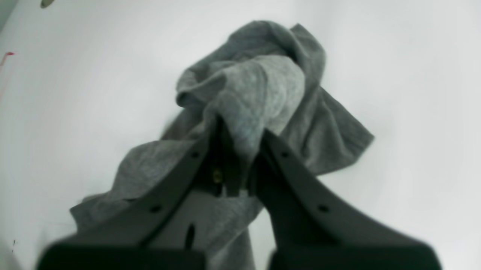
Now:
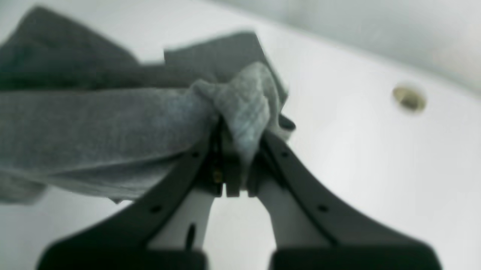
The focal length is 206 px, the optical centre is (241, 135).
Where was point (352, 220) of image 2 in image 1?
on the gripper
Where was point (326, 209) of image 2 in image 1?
on the gripper
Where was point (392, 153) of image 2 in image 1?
out of view
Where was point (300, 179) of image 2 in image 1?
on the gripper
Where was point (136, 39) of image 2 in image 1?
[177, 25]
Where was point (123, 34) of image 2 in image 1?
[162, 24]
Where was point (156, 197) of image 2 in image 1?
on the gripper
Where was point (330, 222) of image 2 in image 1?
on the gripper
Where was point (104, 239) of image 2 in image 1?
on the gripper
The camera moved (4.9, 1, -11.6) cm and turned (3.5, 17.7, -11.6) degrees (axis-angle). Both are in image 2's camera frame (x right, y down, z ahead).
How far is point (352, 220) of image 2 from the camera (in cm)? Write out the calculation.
Same point in image 1: it moves with the camera, so can't triangulate
Depth ≈ 5.3 cm
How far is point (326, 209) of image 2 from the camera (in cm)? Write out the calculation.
Same point in image 1: it moves with the camera, so can't triangulate
Depth ≈ 5.8 cm
